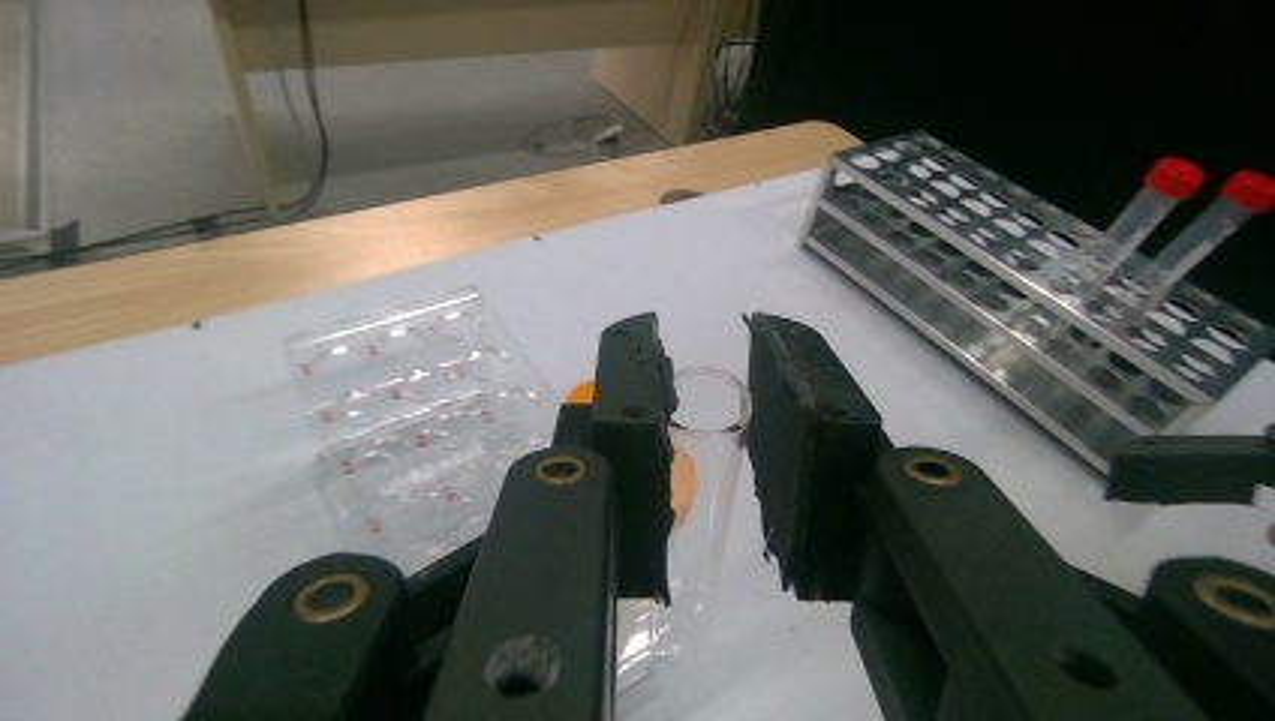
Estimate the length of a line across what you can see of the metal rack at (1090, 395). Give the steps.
Real span ≈ 24.1 cm
Edge pixels: (820, 192), (1205, 409)
Span in pixels = √((1205 − 820)² + (409 − 192)²) = 442 px
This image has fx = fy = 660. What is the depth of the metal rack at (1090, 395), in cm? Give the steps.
Distance from the camera = focal length × real span ÷ span in pixels = 660 × 24.1 ÷ 442 = 36.0 cm
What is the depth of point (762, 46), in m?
1.506
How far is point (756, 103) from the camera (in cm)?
157.4
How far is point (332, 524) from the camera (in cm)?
27.2
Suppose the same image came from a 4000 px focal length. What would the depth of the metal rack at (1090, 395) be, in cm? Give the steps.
Distance from the camera = focal length × real span ÷ span in pixels = 4000 × 24.1 ÷ 442 = 218.1 cm
